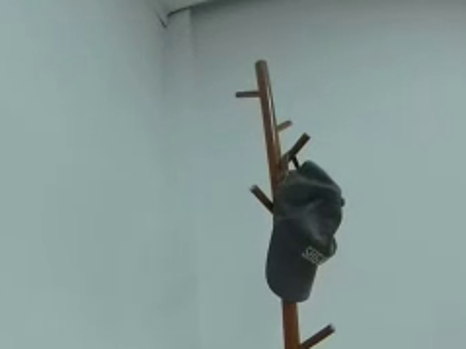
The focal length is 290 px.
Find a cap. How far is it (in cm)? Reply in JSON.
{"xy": [310, 201], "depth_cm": 50.5}
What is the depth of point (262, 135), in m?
1.227
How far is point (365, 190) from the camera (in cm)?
104.8
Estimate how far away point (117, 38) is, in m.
1.021
